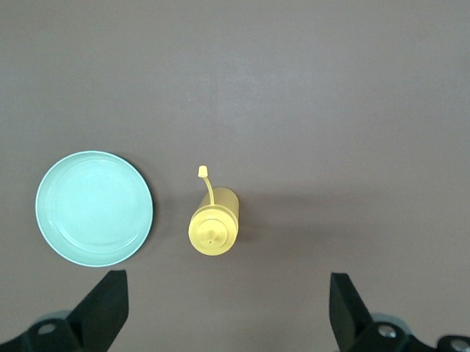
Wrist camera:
<question>If this photo were printed on thin paper, held up to a light and viewed from the back, on which side would the pale mint-green plate at (x=94, y=205) be: right or left?</question>
<answer>right</answer>
<question>For someone facing the lens head-on, which arm, left or right, would have to reach across their body to touch the pale mint-green plate at (x=94, y=205)?</question>
<answer>left</answer>
